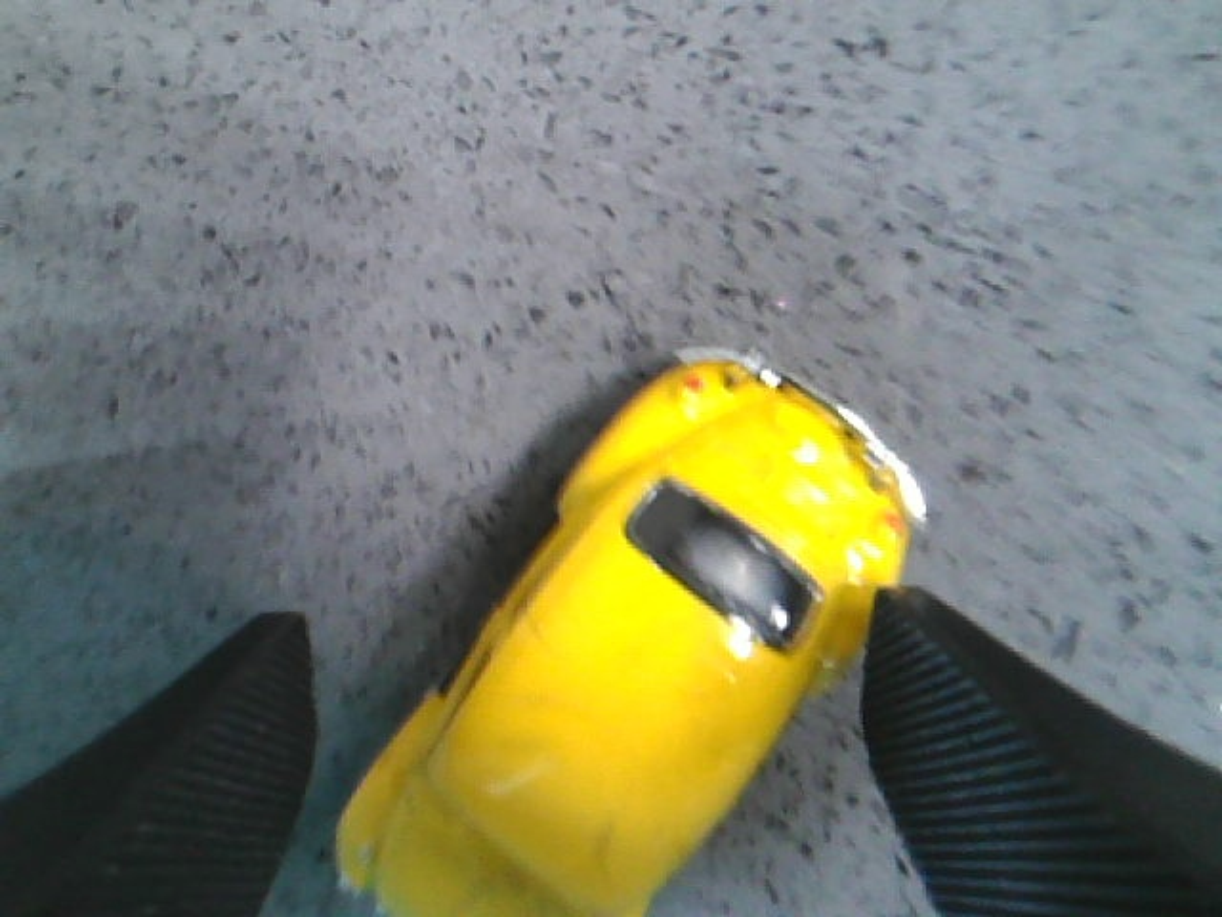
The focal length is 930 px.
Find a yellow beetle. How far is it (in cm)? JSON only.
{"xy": [701, 581], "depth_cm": 11.7}
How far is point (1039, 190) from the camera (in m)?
0.141
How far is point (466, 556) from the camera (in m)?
0.167
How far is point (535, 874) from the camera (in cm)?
12.0
